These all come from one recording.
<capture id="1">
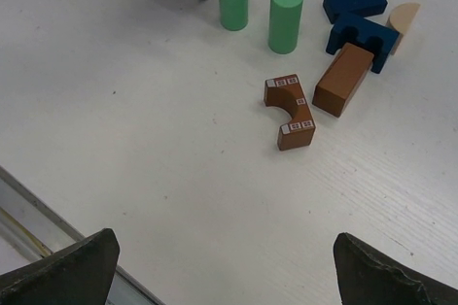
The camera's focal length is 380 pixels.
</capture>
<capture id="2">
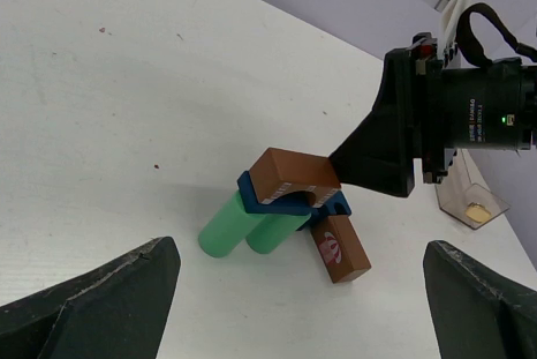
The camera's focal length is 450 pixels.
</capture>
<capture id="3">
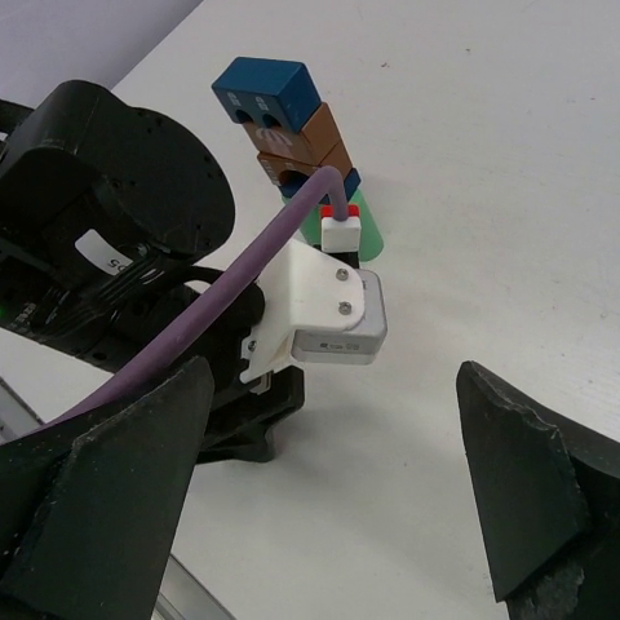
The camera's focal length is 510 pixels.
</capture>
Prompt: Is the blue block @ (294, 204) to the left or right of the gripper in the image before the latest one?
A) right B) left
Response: B) left

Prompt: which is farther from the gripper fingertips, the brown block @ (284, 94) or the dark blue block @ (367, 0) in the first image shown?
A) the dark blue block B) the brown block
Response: A) the dark blue block

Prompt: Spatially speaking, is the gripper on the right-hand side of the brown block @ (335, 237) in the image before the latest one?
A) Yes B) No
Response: B) No

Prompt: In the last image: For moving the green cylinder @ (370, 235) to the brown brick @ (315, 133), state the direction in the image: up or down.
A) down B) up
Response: B) up

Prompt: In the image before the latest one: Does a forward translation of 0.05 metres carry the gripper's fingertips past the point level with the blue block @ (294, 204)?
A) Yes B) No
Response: B) No

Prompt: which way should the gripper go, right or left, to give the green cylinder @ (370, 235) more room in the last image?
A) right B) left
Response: B) left

